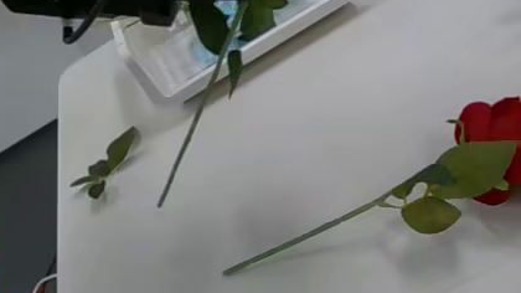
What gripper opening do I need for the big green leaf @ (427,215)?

around 36 millimeters

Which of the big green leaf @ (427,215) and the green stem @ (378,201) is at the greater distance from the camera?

the green stem

